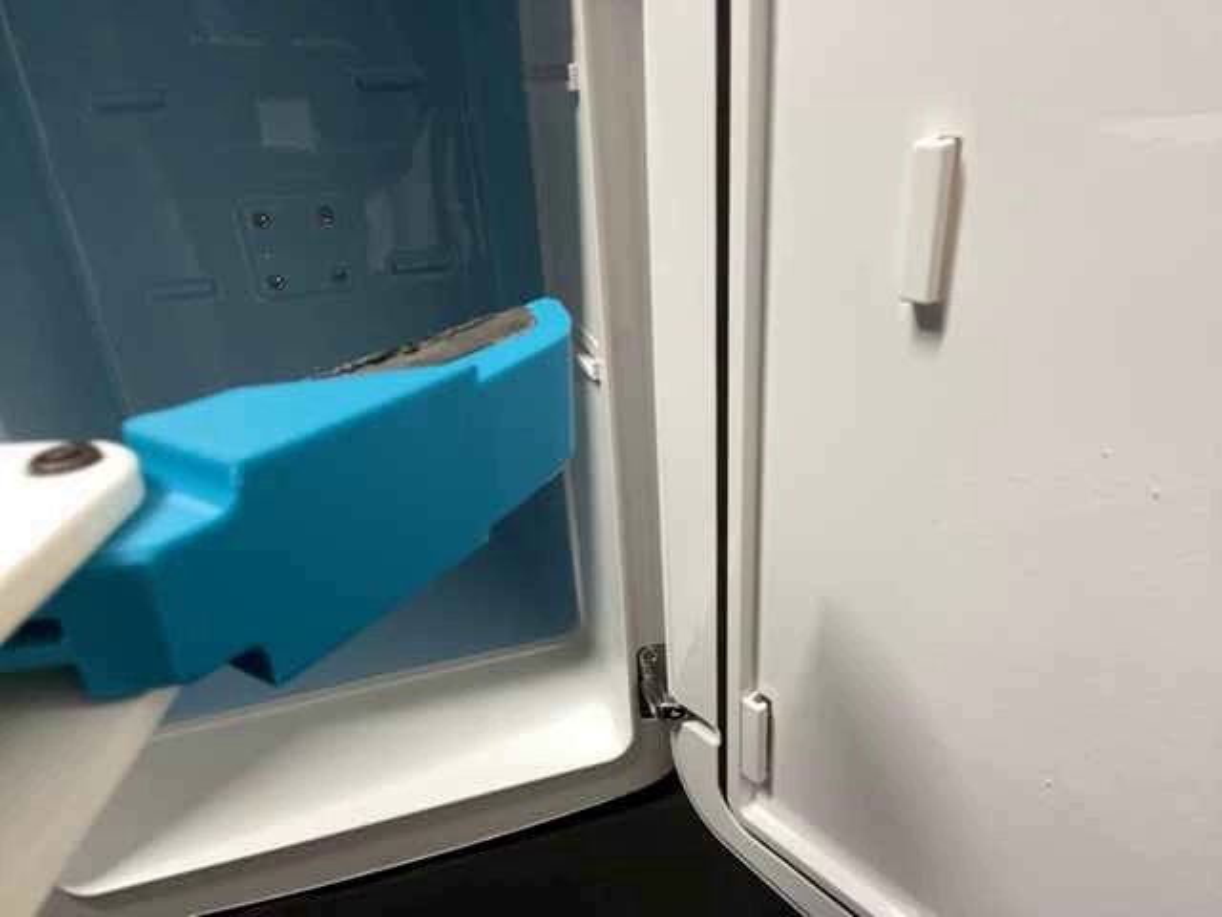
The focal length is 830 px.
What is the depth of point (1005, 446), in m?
0.184
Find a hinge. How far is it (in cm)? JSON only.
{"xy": [659, 705], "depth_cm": 31.3}
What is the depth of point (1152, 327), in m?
0.154
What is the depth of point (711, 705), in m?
0.294
